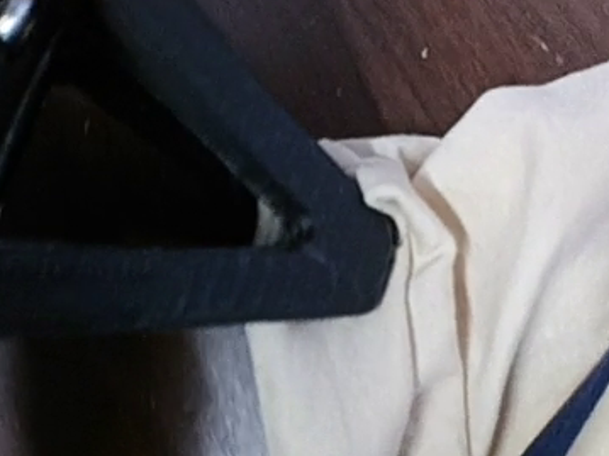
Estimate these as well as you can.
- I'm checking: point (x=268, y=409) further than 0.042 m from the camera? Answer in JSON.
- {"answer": true}
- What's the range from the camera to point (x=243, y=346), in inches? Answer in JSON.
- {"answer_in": 4.1}
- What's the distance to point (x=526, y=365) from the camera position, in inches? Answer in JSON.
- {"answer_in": 3.4}
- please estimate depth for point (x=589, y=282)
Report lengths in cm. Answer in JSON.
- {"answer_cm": 8.5}
